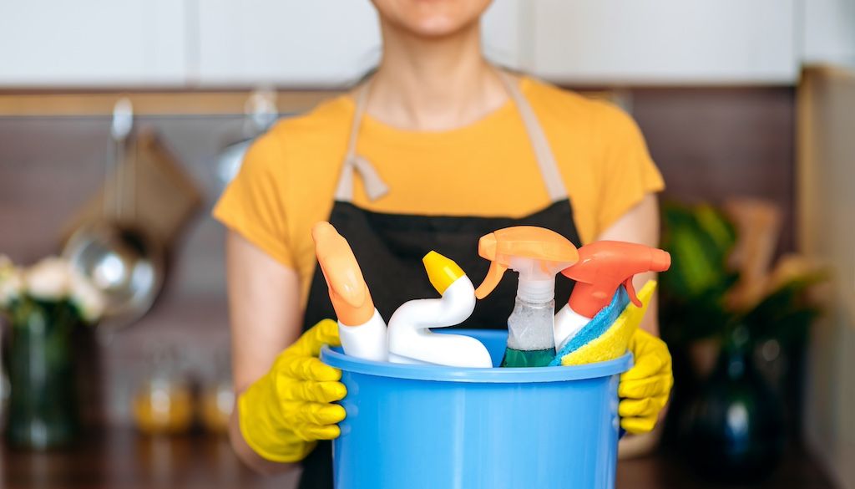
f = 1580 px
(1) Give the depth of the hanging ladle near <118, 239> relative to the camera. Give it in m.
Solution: 2.603 m
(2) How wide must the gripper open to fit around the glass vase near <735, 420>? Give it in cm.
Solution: 13.3 cm
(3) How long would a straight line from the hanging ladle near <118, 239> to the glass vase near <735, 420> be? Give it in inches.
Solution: 41.2 in
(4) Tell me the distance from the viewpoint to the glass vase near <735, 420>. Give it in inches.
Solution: 87.7 in
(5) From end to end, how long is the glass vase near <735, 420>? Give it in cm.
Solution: 21.6 cm
